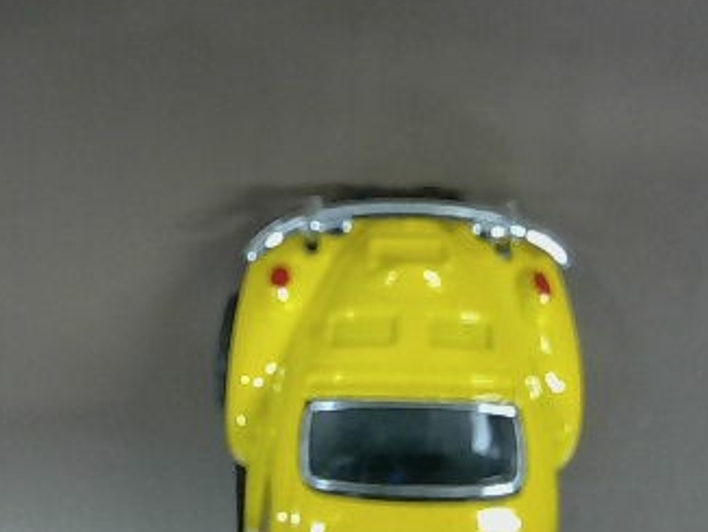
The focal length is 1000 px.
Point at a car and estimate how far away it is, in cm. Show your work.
Pixel: (400, 357)
Endpoints: (242, 484), (557, 484)
Size in the image = 557 - 242 = 315 px
Physical size: about 4.1 cm
Distance = focal length * physical size / size in the image = 1000 * 4.1 / 315 = 13.0 cm
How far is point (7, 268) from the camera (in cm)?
15.0
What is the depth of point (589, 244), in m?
0.14
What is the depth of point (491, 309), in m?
0.13
